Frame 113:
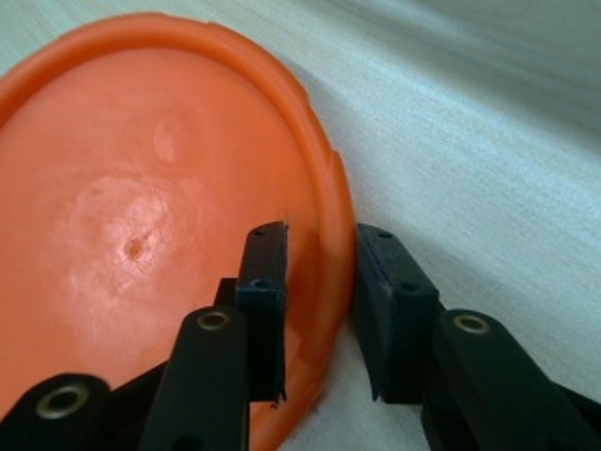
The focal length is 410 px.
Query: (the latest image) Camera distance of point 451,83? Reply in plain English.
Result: Its depth is about 12.0 cm.
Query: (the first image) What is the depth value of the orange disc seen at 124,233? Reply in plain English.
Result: The depth is 12.2 cm.
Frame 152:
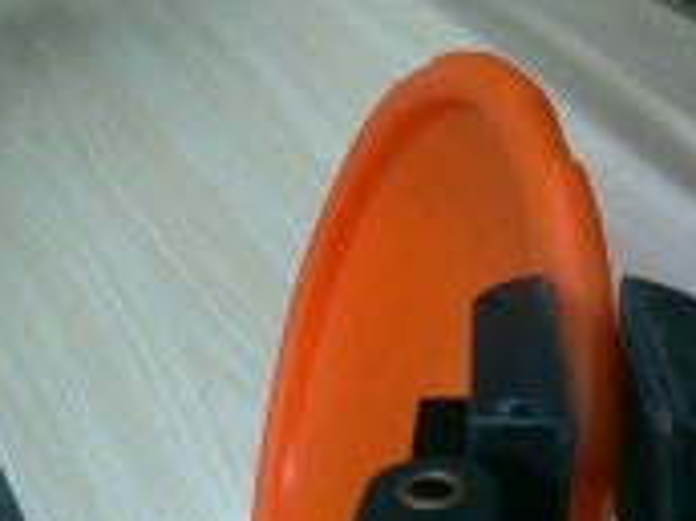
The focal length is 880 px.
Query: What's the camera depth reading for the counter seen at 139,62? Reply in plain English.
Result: It's 36.9 cm away.
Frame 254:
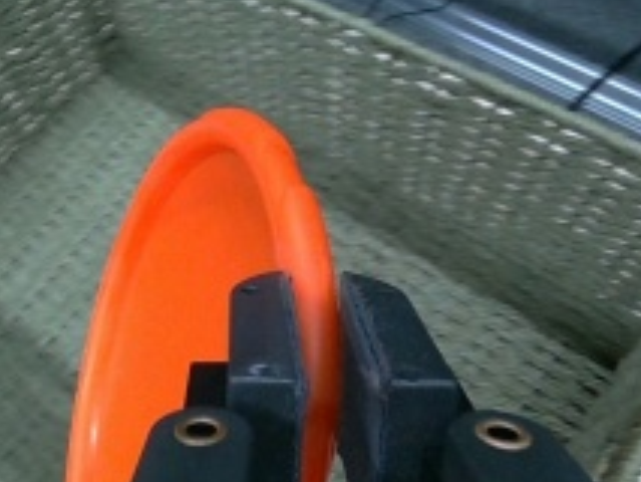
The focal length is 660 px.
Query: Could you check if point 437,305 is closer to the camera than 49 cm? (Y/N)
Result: Y.
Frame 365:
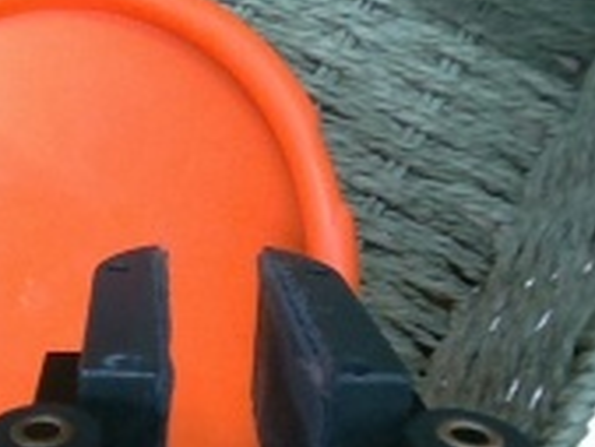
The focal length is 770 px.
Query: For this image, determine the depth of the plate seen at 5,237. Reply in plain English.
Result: Close to 16.4 cm.
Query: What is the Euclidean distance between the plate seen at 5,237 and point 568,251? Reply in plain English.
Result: 11.8 cm
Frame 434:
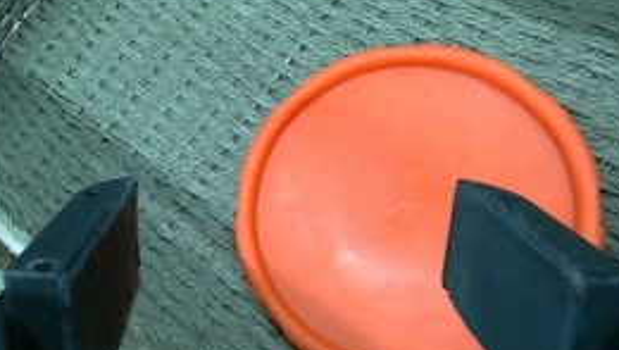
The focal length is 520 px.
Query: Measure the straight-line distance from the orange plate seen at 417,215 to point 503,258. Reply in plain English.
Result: Best guess: 14.3 cm.
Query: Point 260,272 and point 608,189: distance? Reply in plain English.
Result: About 15.2 cm apart.
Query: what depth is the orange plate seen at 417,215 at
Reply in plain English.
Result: 22.9 cm or so.
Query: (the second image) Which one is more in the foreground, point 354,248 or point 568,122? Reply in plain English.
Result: That would be point 354,248.
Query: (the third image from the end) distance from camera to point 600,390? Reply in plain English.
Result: It's 34.1 cm away.
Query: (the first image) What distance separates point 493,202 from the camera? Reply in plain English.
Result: Around 10.9 cm.
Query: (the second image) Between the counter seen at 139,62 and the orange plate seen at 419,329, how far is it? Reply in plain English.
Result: About 21.5 cm apart.
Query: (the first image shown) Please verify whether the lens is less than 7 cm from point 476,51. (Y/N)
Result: N.
